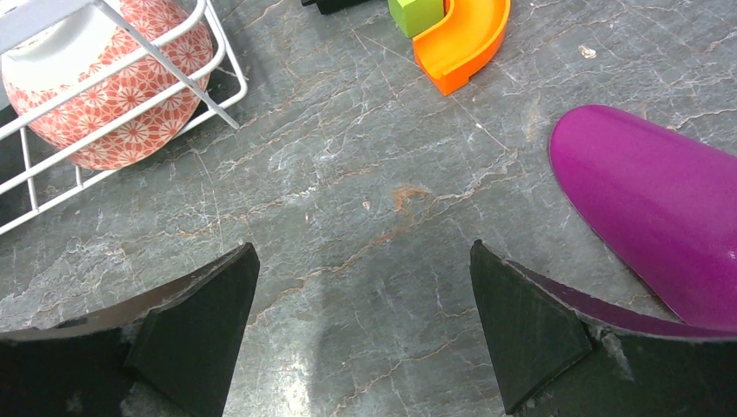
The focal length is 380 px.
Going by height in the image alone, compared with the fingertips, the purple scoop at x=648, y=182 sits higher.
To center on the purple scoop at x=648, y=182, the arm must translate right.
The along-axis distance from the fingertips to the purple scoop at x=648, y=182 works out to 0.8 inches.
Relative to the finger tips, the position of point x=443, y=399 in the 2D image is lower.
